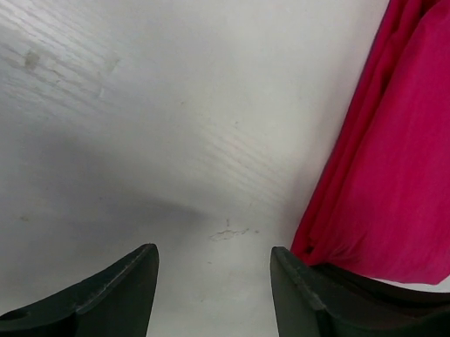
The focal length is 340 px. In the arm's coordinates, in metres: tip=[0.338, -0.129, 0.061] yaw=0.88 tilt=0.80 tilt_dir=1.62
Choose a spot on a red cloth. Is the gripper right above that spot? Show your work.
Red cloth: pixel (413, 172)
Going straight down, the gripper lands at: (168, 220)
Error right in the image: about 0.195 m
Error up in the image: about 0.003 m
Image right, in the arm's axes = (cos(yaw), sin(yaw)) = (cos(0.88), sin(0.88)) = (0.637, 0.771)
Image up, in the arm's axes = (-sin(yaw), cos(yaw)) = (-0.771, 0.637)
Move = error right * image right + error up * image up = 0.195 * (0.637, 0.771) + 0.003 * (-0.771, 0.637) = (0.122, 0.152) m
Goal = tip + move = (0.338, -0.129) + (0.122, 0.152) = (0.460, 0.023) m
Length of the move = sqrt(0.122^2 + 0.152^2) = 0.195 m
Lined up (within 0.02 m)? 0.195 >= 0.02, so no
